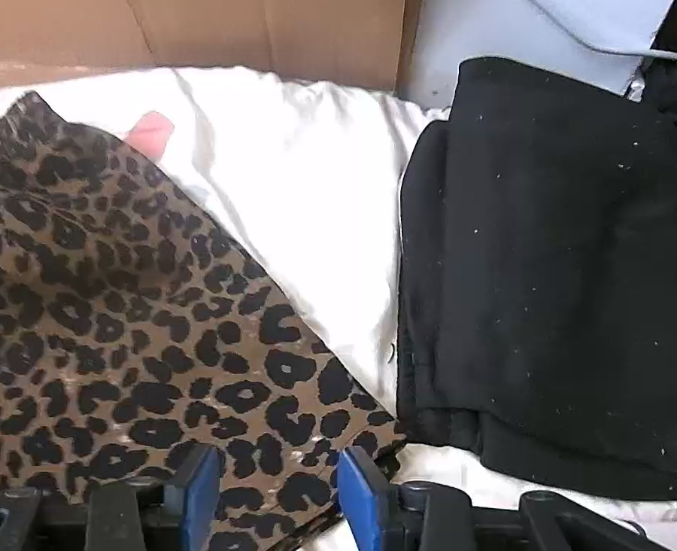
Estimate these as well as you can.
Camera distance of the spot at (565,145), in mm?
399 mm.
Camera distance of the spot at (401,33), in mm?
440 mm.
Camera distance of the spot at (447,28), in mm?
429 mm.
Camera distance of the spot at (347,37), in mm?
449 mm.
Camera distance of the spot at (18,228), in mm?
323 mm.
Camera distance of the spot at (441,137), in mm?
413 mm.
